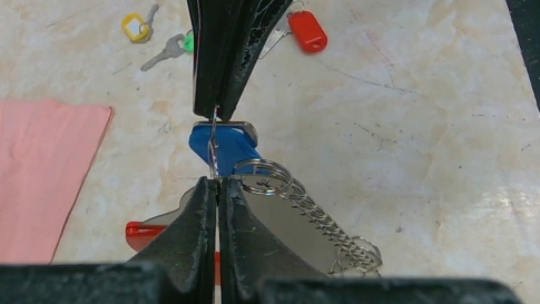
Operator: Scanning the image like a line of English text, which would you come to first, the red key @ <306, 29> or the bare silver key @ <173, 50>? Answer in JSON.
Robot: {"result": "the bare silver key"}
Operator: After rotating the photo 90 degrees counterclockwise, is the bare silver key @ <173, 50> higher or lower than the red key @ <306, 29>? Answer in JSON.
Robot: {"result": "lower"}
